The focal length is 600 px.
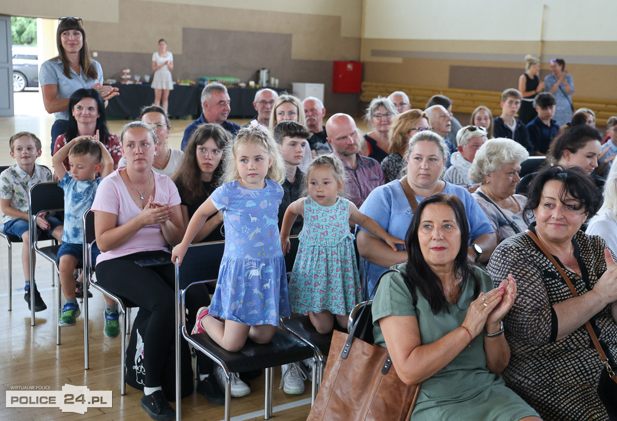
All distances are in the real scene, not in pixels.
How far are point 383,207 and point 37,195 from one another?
2.22m

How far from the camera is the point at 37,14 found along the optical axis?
12727 millimetres

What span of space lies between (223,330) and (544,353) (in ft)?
3.98

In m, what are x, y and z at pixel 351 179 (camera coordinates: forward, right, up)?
(3.77, 0.27, 0.19)

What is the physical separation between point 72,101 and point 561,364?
3595 mm

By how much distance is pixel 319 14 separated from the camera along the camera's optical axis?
53.8 ft

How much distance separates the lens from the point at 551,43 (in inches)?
506

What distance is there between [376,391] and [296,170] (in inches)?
71.8

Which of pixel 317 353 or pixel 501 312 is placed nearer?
pixel 501 312

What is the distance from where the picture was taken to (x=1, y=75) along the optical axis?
12844 mm

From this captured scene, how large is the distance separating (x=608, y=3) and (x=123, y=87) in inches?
402

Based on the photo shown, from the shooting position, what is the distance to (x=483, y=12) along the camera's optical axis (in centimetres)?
1391

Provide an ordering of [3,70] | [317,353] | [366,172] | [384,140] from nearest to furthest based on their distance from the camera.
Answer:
[317,353] < [366,172] < [384,140] < [3,70]

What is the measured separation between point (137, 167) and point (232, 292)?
1.04 meters

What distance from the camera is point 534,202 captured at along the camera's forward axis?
7.09 ft

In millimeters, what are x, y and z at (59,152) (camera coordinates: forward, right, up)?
(3857, -1595, 369)

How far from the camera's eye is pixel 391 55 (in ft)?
53.5

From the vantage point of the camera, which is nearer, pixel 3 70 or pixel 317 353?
pixel 317 353

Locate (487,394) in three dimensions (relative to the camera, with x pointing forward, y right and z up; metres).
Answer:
(1.86, 0.55, -0.57)

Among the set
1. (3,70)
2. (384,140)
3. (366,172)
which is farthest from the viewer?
(3,70)

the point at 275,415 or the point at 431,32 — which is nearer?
the point at 275,415

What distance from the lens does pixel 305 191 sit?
9.43 feet

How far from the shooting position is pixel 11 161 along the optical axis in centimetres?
819
